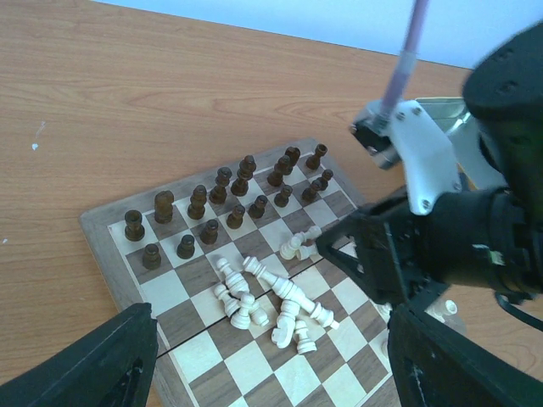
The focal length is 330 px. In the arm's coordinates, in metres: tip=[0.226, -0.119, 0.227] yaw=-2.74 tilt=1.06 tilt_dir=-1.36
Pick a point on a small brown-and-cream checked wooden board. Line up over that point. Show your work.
Small brown-and-cream checked wooden board: pixel (214, 364)
Going straight down, the gripper lands at: (194, 387)
Error right in the picture ≈ 0.013 m
Error up in the picture ≈ 0.017 m
Picture right, in the arm's axes = (cos(yaw), sin(yaw)) = (cos(-2.74), sin(-2.74)) = (-0.920, -0.391)
Picture up, in the arm's axes = (-sin(yaw), cos(yaw)) = (0.391, -0.920)
Move = error right · picture right + error up · picture up = 0.013 · (-0.920, -0.391) + 0.017 · (0.391, -0.920) = (-0.005, -0.021) m
New position = tip + move = (0.226, -0.119) + (-0.005, -0.021) = (0.221, -0.140) m
Length of the move = √((-0.005)² + (-0.021)²) = 0.022 m
Already lined up (within 0.02 m)? 0.022 ≥ 0.02, so no
